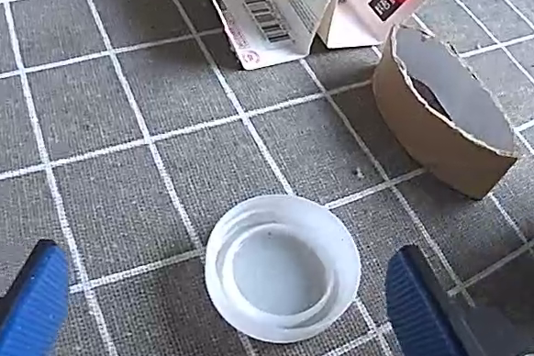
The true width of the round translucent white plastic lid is 4.2 cm.
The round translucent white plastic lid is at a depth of 14.6 cm.
